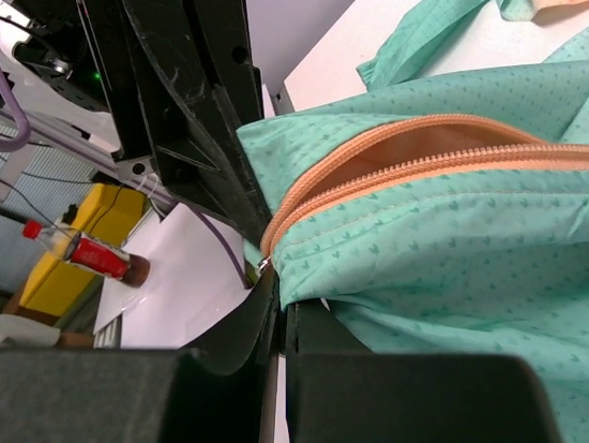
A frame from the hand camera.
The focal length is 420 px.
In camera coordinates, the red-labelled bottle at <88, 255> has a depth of 781 mm.
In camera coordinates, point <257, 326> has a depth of 90 mm.
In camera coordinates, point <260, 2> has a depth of 716 mm.
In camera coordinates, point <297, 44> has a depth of 770 mm.
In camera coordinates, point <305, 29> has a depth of 755 mm.
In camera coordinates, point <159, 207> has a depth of 918 mm.
